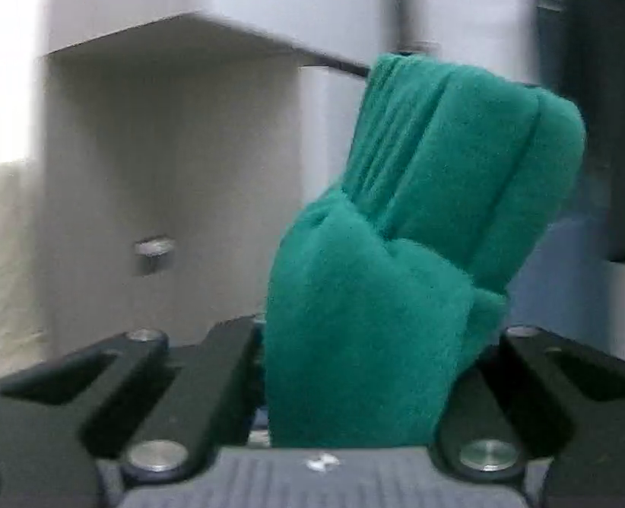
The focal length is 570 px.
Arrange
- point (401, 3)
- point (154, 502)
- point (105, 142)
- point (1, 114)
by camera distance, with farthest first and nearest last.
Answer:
point (401, 3) → point (105, 142) → point (1, 114) → point (154, 502)

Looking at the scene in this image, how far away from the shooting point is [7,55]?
1.073m

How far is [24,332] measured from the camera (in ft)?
3.401

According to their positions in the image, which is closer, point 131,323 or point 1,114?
point 1,114

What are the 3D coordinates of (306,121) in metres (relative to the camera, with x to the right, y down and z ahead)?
(-0.013, -0.282, 1.178)

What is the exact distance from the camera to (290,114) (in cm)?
118.2

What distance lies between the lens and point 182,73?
4.317 ft

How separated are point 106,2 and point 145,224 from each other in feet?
1.928

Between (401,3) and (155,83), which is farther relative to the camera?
(401,3)

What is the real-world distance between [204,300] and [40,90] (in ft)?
2.060

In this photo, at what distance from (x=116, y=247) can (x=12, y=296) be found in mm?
325

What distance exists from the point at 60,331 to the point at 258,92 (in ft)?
2.269

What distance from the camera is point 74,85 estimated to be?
1.155 metres

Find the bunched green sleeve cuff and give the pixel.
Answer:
(437, 204)

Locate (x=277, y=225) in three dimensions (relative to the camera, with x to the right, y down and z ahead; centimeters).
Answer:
(-7.6, -6.3, 124.4)

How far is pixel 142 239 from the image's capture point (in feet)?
4.480

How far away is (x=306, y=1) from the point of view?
1135 mm

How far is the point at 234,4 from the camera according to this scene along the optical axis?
928 mm
